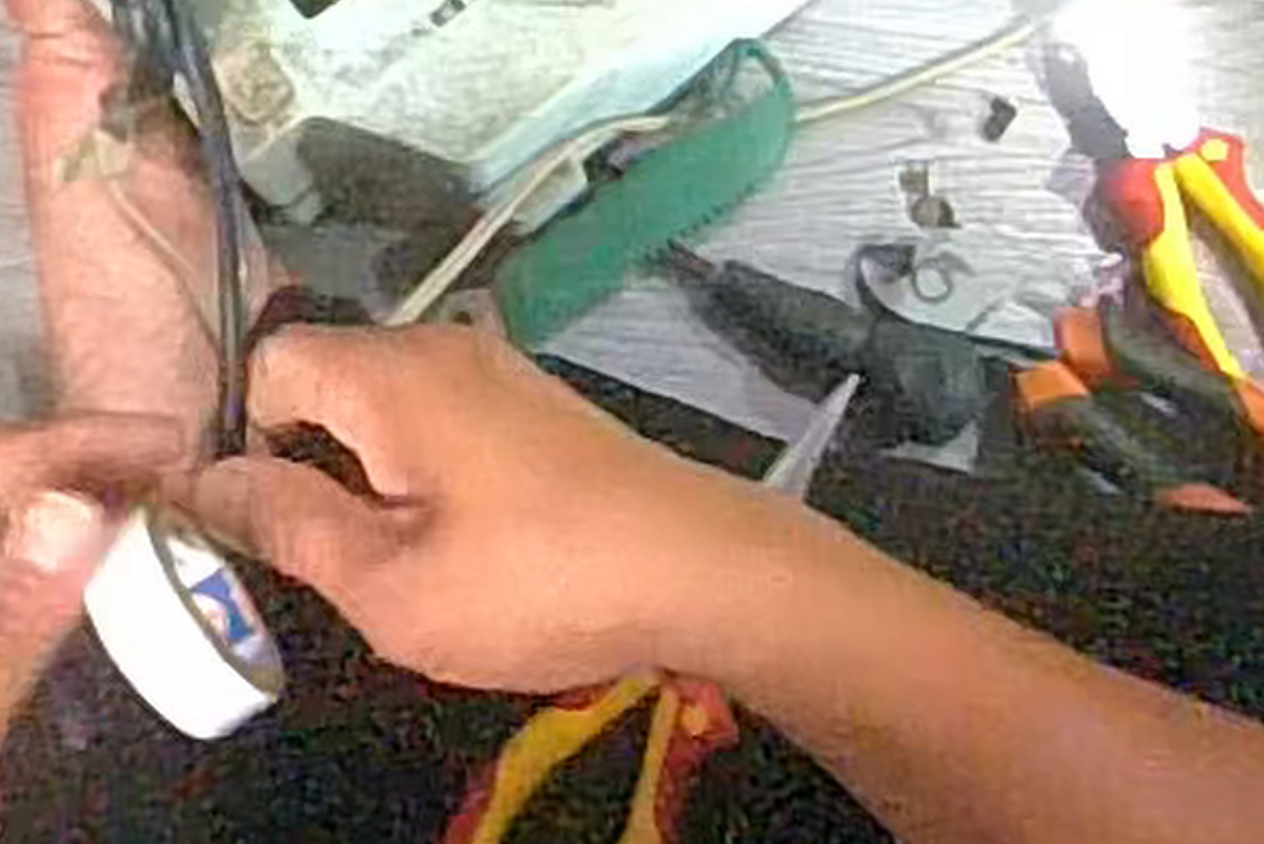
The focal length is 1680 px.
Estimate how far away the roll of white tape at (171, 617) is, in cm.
36.6
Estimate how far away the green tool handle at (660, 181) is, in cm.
57.2
